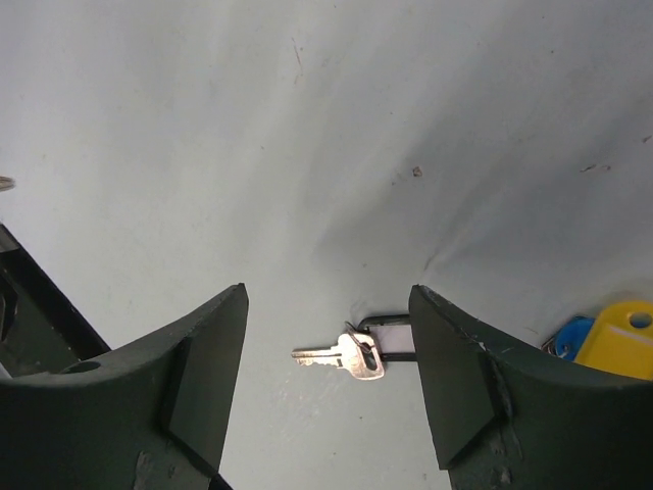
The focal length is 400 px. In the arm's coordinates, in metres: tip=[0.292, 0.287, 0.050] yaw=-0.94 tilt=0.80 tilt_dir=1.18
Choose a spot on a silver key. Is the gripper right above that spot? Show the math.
Silver key: at (348, 356)
Going straight down, the gripper lands at: (363, 271)
Offset right in the image ≈ -0.007 m
Offset up in the image ≈ -0.044 m
Image right, in the arm's axes = (cos(yaw), sin(yaw)) = (cos(-0.94), sin(-0.94)) = (0.590, -0.808)
Image up, in the arm's axes = (-sin(yaw), cos(yaw)) = (0.808, 0.590)
Move = offset right · image right + offset up · image up = -0.007 · (0.590, -0.808) + (-0.044) · (0.808, 0.590) = (-0.040, -0.020) m
New position = tip + move = (0.292, 0.287) + (-0.040, -0.020) = (0.252, 0.267) m
Distance to move = √((-0.040)² + (-0.020)²) = 0.045 m
Lined up (within 0.02 m)? 0.045 ≥ 0.02, so no
